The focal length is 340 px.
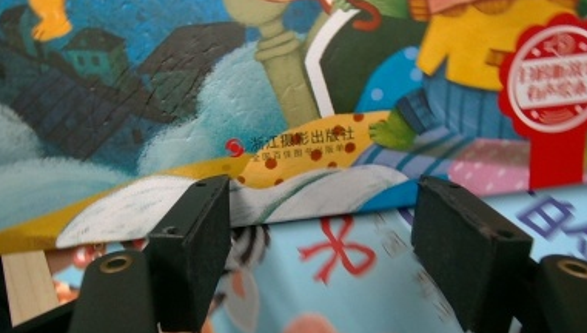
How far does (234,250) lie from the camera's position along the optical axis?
0.349 ft

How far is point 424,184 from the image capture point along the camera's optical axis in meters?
0.087

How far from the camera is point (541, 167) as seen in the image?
0.105 metres

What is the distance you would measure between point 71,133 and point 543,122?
0.441 ft

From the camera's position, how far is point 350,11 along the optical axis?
0.094 metres

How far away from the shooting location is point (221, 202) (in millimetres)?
84

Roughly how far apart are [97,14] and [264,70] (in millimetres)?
48

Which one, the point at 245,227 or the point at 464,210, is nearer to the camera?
the point at 464,210

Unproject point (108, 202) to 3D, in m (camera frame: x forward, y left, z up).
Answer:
(0.094, 0.052, -0.010)

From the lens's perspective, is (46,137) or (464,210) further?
(46,137)

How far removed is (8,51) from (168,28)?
0.044m

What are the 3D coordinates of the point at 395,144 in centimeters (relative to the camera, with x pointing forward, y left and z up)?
(9.8, -2.9, 0.6)

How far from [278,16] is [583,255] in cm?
11.7

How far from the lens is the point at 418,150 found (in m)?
0.098

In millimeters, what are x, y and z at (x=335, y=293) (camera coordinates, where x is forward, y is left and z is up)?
(99, -12, -38)

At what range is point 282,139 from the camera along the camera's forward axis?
0.095 meters

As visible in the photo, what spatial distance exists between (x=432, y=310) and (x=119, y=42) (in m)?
0.116

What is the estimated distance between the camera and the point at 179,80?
93 millimetres

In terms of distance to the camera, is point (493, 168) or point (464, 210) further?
point (493, 168)

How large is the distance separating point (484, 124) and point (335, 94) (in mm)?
44

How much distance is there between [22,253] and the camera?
3.62 inches
